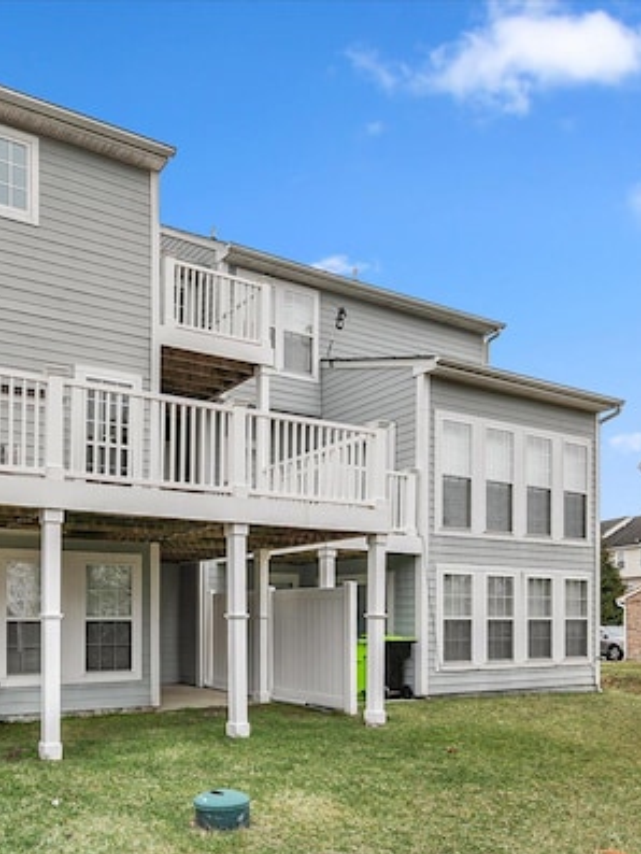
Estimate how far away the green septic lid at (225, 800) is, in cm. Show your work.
Edges: (194, 798), (250, 798)
Actual size ≈ 37.7 cm
Size in the image = 250 - 194 = 56 px
Focal length ≈ 840 px
Distance from the camera = focal length × actual size / size in the image = 840 × 37.7 / 56 = 565.5 cm
